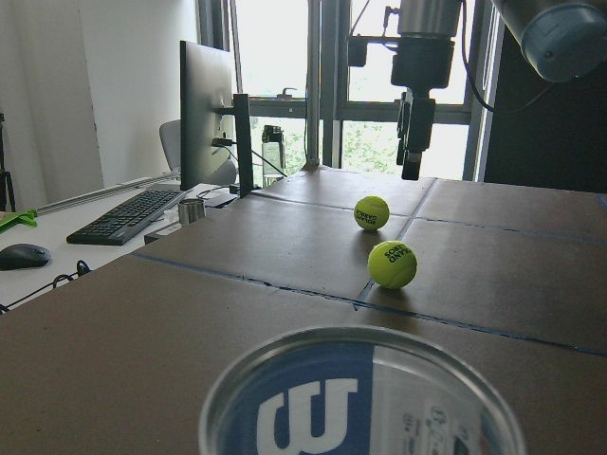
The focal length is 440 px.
If you measured straight from the surface at column 308, row 247 to the surface at column 67, row 378 with a ruler, what would you get in m? Round it.

0.4

Is the surface at column 308, row 247 less than 1 m from the camera?

Yes.

How far does the surface at column 17, row 21 lie from the point of view of this shot in m? Round it.

2.2

